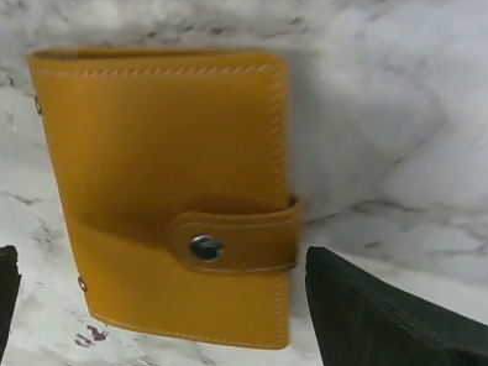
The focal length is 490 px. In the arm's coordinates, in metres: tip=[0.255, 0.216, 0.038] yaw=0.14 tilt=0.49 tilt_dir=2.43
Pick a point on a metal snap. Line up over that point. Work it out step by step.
Metal snap: pixel (205, 247)
Going straight down, the gripper lands at: (166, 252)
Gap right in the picture ~ 0.013 m
Gap up in the picture ~ 0.006 m
Picture right, in the arm's axes = (cos(yaw), sin(yaw)) = (cos(0.14), sin(0.14)) = (0.990, 0.140)
Picture up, in the arm's axes = (-sin(yaw), cos(yaw)) = (-0.140, 0.990)
Move = gap right * picture right + gap up * picture up = 0.013 * (0.990, 0.140) + 0.006 * (-0.140, 0.990) = (0.012, 0.008) m
Target = tip + move = (0.255, 0.216) + (0.012, 0.008) = (0.267, 0.224) m
Distance to move = sqrt(0.012**2 + 0.008**2) = 0.014 m
Lined up already (within 0.02 m)? 0.014 < 0.02, so yes
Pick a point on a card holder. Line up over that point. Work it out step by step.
Card holder: pixel (167, 137)
Going straight down, the gripper lands at: (166, 252)
Gap right in the picture ~ 0.000 m
Gap up in the picture ~ 0.037 m
Picture right, in the arm's axes = (cos(yaw), sin(yaw)) = (cos(0.14), sin(0.14)) = (0.990, 0.140)
Picture up, in the arm's axes = (-sin(yaw), cos(yaw)) = (-0.140, 0.990)
Move = gap right * picture right + gap up * picture up = 0.000 * (0.990, 0.140) + 0.037 * (-0.140, 0.990) = (-0.005, 0.037) m
Target = tip + move = (0.255, 0.216) + (-0.005, 0.037) = (0.250, 0.253) m
Distance to move = sqrt((-0.005)**2 + 0.037**2) = 0.037 m
Lined up already (within 0.02 m)? 0.037 >= 0.02, so no
